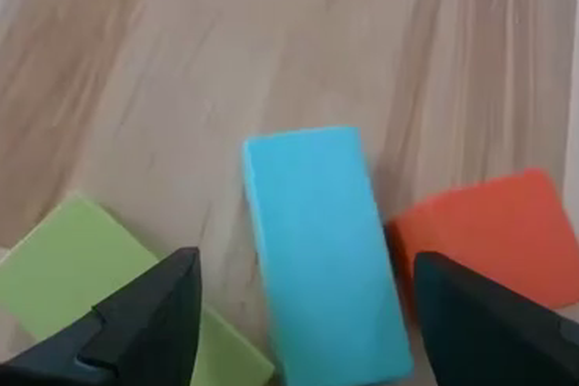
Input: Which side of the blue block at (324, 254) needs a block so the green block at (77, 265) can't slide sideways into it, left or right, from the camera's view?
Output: Left
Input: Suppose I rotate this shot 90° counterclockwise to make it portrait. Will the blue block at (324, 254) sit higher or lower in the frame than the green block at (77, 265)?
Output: Higher
